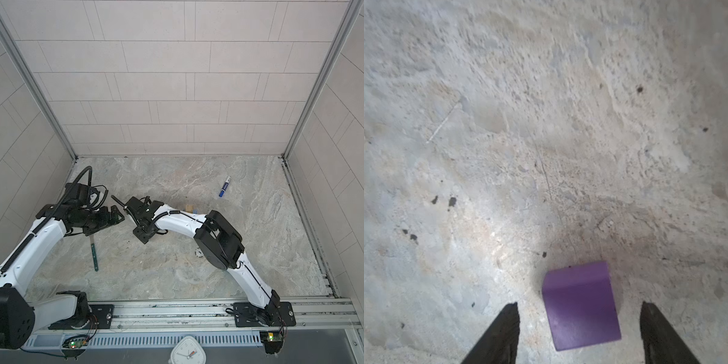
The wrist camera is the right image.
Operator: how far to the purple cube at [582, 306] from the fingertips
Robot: 6 mm.
